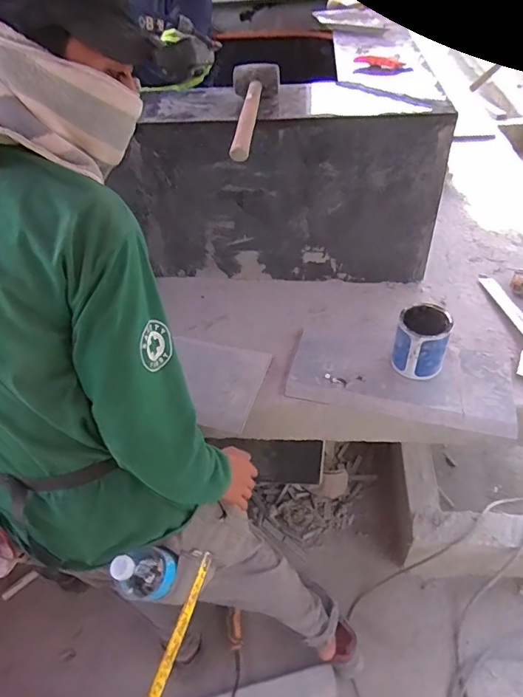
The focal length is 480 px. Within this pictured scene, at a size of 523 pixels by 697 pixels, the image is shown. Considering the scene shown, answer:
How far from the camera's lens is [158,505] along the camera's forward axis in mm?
696

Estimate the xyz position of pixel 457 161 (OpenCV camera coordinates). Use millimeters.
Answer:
(706, -674, 1730)

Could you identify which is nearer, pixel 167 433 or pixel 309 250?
pixel 167 433

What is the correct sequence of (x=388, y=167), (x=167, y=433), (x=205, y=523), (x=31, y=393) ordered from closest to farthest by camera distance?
1. (x=31, y=393)
2. (x=167, y=433)
3. (x=205, y=523)
4. (x=388, y=167)

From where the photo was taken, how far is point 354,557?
1.447 m

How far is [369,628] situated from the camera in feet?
4.308

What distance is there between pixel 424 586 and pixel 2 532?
3.677ft

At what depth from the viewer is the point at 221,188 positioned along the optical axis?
1109mm

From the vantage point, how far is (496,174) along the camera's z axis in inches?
65.17

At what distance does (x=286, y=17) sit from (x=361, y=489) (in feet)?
6.424

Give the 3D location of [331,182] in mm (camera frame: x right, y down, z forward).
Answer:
(154, -367, 1060)

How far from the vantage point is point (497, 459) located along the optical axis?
163.9cm

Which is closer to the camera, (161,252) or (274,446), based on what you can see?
(161,252)

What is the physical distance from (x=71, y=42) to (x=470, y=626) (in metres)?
1.519

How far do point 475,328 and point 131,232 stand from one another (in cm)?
83.5

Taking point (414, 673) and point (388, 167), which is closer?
point (388, 167)

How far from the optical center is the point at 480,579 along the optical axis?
1.290 meters

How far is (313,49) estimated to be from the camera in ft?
7.201

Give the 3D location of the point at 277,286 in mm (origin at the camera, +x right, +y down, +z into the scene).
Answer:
(41, -161, 1240)

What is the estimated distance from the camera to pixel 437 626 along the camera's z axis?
1.290 m

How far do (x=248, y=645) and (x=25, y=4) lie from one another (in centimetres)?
139.0

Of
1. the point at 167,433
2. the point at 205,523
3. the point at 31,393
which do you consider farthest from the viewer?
the point at 205,523

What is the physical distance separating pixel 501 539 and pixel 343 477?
47.9 cm
